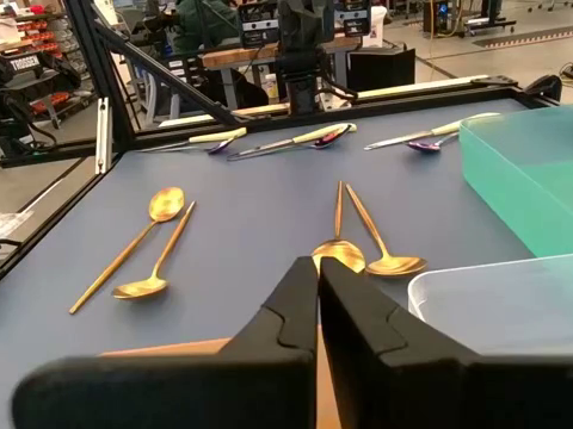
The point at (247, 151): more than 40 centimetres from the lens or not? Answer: Yes.
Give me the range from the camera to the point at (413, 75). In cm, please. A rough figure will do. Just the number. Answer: 277
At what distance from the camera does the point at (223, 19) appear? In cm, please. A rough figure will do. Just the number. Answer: 201
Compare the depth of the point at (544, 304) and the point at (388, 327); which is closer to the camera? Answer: point at (388, 327)
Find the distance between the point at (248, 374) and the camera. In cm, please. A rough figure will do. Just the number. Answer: 3
